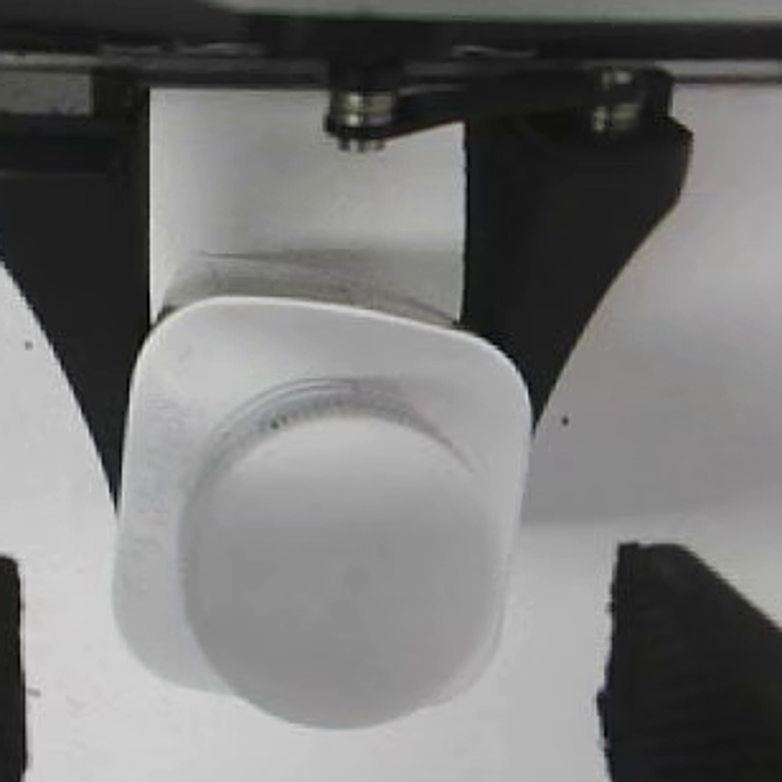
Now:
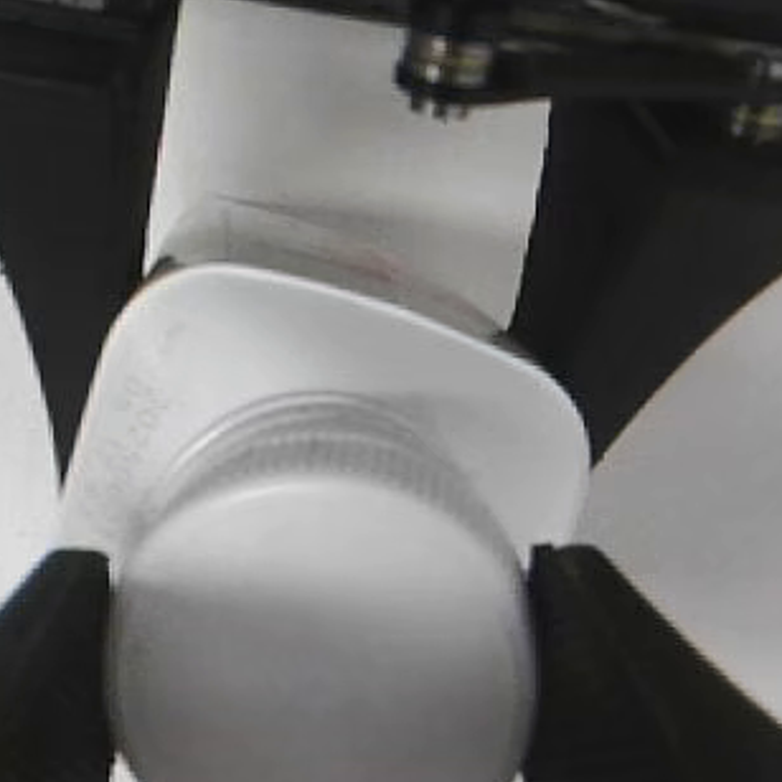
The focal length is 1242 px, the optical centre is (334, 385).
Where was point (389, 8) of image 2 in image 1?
[314, 78]
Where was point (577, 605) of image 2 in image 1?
on the gripper
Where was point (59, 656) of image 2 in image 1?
on the gripper
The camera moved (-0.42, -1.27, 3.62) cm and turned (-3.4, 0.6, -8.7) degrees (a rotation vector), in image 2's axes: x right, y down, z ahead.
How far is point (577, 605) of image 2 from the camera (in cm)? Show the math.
Same point in image 1: it moves with the camera, so can't triangulate
Depth ≈ 10.4 cm
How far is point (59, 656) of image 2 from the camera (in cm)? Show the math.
Same point in image 1: it moves with the camera, so can't triangulate
Depth ≈ 9.7 cm
